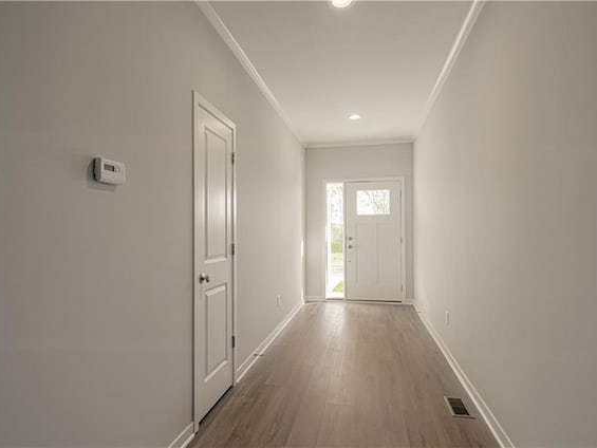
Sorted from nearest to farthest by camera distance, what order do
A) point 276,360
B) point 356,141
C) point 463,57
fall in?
point 463,57
point 276,360
point 356,141

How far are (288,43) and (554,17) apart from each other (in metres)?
1.81

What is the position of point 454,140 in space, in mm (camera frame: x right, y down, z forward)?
(1345, -721, 2822)

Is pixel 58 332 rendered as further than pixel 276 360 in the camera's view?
No

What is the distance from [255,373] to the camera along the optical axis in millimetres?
2859

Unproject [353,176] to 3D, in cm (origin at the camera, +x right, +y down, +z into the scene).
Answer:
(93, -79, 560)

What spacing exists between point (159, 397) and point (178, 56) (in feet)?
6.02

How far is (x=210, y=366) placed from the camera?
2254 millimetres

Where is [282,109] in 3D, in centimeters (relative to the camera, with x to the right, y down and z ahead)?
(-19, -140, 407)

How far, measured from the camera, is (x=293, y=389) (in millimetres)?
2536

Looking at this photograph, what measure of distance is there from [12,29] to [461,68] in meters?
2.73

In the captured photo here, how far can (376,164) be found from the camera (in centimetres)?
555

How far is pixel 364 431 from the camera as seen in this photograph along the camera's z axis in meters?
1.99

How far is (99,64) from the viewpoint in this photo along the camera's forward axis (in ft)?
4.37

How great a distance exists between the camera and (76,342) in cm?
122

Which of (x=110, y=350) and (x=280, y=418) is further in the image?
(x=280, y=418)

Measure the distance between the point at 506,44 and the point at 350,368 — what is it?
257cm

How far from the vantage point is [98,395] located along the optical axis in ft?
4.36

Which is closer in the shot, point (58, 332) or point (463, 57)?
point (58, 332)

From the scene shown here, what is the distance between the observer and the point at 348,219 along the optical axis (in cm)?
562

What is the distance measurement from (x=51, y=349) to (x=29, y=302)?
18 centimetres

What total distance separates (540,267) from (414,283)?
4.07m

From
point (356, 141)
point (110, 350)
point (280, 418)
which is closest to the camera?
point (110, 350)
